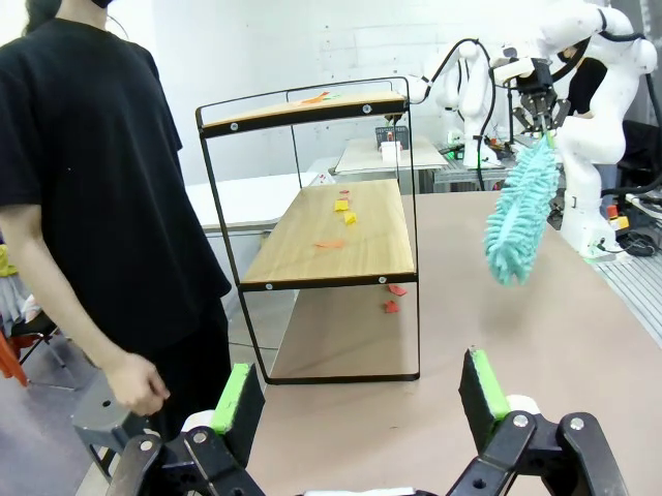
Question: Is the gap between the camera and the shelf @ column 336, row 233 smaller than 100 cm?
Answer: yes

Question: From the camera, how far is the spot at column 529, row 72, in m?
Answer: roughly 0.541 m

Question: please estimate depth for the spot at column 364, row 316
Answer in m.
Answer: roughly 0.607 m

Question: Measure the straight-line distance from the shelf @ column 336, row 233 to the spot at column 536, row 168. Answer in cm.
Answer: roughly 33.2 cm

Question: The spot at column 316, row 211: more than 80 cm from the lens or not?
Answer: no

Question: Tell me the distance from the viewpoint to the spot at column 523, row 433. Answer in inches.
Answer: roughly 3.4 in

